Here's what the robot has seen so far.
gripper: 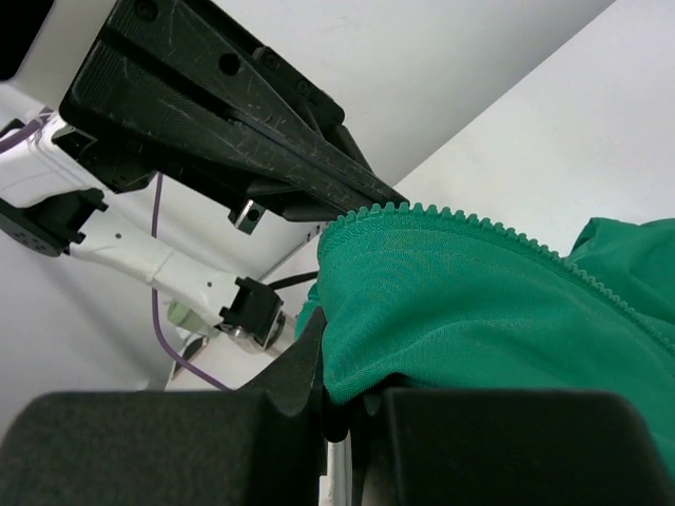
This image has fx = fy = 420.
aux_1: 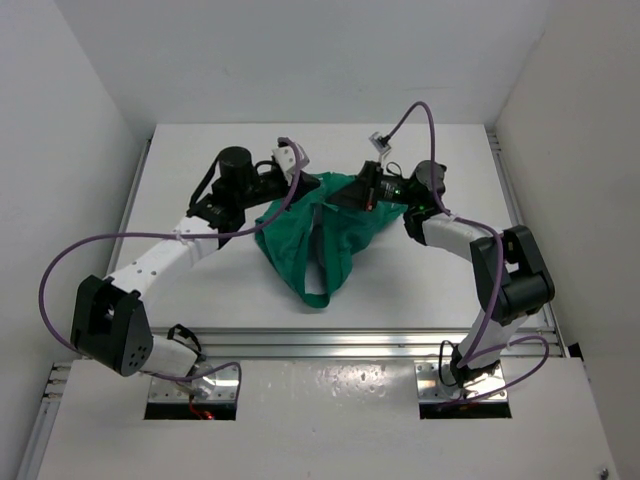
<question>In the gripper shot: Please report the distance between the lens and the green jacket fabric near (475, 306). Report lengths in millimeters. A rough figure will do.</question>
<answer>94 mm</answer>
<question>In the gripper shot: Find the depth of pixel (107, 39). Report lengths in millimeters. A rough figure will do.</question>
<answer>145 mm</answer>
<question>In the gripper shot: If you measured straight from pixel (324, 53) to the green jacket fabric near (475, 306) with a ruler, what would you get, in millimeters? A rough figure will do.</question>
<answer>698 mm</answer>
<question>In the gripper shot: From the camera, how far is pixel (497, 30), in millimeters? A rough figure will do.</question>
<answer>678 mm</answer>
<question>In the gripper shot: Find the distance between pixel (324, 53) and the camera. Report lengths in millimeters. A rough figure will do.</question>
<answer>692 mm</answer>
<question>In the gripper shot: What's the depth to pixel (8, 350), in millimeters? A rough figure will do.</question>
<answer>1094 mm</answer>
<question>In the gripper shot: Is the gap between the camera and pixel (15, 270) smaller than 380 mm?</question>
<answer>no</answer>
